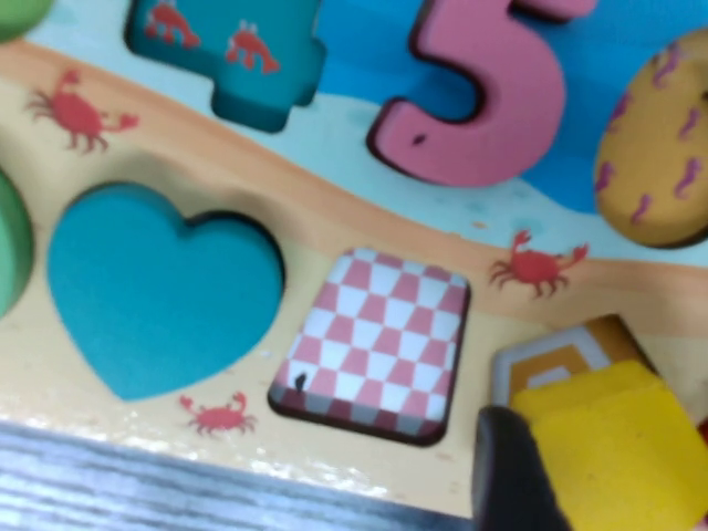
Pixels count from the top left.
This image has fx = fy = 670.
Prompt: From where this photo was taken, how far away is the spot at column 382, row 313? Roughly is fine. Write numbers in words.
Response: One hundred two millimetres.

Prompt: From where this photo was taken, how far away is the spot at column 705, row 273? Roughly is fine. Write numbers in words.
Response: One hundred two millimetres.

Prompt: From where this photo was taken, how far away is the spot at column 237, row 258? Roughly is fine. Write numbers in words.
Response: Eighty-eight millimetres.

Prompt: From where this photo was taken, how far away is the spot at column 365, row 58? Roughly is fine. Write numbers in words.
Response: Eighty-eight millimetres.

Prompt: From where this photo was taken, how far away is the spot at column 212, row 423? Roughly is fine. Write numbers in words.
Response: One hundred one millimetres.

